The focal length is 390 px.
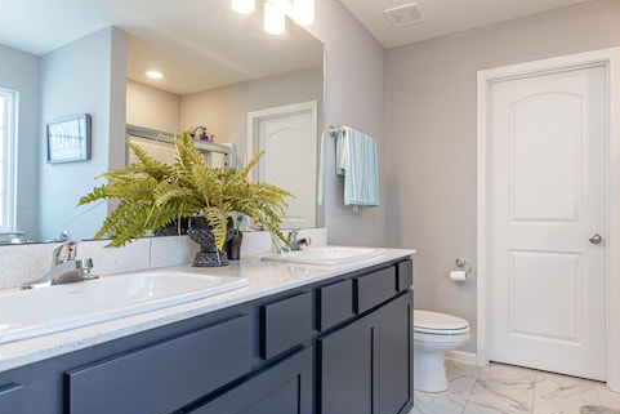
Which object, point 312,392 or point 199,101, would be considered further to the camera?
point 199,101

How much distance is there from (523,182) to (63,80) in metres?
2.47

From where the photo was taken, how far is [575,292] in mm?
2296

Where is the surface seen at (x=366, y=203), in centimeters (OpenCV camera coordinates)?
(35, -2, 238)

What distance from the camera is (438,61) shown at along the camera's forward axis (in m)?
2.74

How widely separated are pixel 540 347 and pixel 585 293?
17.6 inches

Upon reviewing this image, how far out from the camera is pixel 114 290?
108cm

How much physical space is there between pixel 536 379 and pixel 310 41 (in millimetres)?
2386

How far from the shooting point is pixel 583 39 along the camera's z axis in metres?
2.25

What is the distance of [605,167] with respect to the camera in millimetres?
2197

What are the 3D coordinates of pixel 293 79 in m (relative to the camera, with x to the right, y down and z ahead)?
(-0.08, -0.65, 2.01)

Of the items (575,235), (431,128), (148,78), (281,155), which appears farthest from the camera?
(431,128)

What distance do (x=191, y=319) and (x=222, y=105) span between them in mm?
1066

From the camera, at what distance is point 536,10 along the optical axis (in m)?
2.36

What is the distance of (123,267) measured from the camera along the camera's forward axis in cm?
124

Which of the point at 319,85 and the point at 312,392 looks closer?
the point at 312,392

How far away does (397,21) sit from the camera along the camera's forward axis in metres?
2.56

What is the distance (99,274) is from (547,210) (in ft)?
8.01

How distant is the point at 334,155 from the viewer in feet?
7.49

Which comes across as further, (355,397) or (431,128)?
(431,128)

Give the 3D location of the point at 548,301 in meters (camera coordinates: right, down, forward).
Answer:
(1.52, 0.60, 2.38)

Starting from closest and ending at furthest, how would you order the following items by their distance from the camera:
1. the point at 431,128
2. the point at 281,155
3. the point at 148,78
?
the point at 148,78, the point at 281,155, the point at 431,128

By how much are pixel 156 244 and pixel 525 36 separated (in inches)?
98.7
